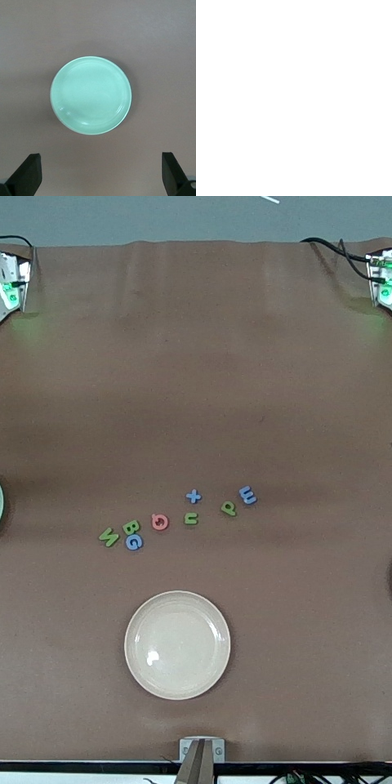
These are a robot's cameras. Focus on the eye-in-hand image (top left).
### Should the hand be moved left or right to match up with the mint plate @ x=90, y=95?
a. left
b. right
a.

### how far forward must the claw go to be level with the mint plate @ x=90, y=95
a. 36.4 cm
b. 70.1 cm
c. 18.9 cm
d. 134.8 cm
a.

